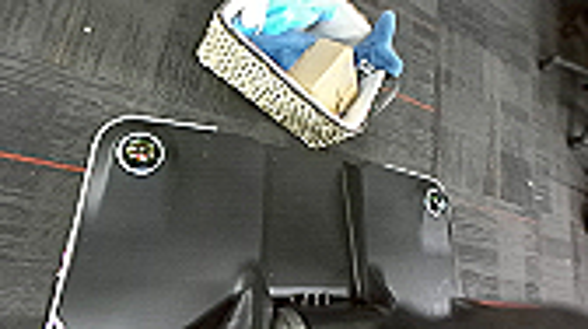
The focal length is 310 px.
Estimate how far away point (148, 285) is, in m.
0.38
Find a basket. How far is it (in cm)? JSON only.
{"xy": [229, 54], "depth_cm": 66.2}
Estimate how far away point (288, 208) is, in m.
0.52
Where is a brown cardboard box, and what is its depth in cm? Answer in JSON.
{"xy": [323, 71], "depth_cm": 66.3}
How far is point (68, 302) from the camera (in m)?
0.34
